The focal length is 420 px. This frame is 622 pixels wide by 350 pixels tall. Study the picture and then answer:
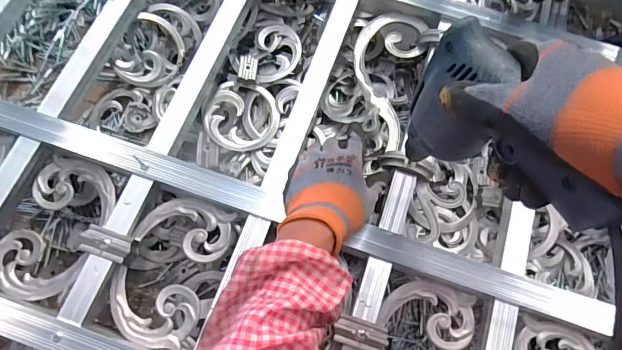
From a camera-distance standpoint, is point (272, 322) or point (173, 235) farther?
point (173, 235)

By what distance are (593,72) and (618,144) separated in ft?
0.139

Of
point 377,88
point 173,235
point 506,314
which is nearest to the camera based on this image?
point 506,314

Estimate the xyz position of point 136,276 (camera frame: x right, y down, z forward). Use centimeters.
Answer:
(-21.2, 12.4, 51.1)

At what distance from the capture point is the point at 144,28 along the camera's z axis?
0.619 metres

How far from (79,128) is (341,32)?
13.19 inches

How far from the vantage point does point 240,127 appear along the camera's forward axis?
0.564m

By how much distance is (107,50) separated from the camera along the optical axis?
52.7 centimetres

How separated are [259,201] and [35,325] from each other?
24.5cm

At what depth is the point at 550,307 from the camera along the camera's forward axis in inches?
16.67

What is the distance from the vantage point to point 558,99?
0.219m

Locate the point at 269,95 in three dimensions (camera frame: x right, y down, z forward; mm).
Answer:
(-56, -109, 576)

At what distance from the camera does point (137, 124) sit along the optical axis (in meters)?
0.571

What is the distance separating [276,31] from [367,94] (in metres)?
0.170

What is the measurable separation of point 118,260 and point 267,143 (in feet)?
0.742

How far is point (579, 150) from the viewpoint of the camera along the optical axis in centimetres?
21.3

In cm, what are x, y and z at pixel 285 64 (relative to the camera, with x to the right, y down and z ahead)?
(-3.5, -15.2, 58.0)

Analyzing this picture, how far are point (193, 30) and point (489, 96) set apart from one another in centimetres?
46.8

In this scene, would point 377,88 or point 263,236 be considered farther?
point 377,88

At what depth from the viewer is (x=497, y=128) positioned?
0.243 meters

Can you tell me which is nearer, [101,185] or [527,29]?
[101,185]

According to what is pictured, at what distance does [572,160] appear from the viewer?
0.218m

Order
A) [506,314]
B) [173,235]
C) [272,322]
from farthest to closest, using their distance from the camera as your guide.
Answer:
[173,235]
[506,314]
[272,322]
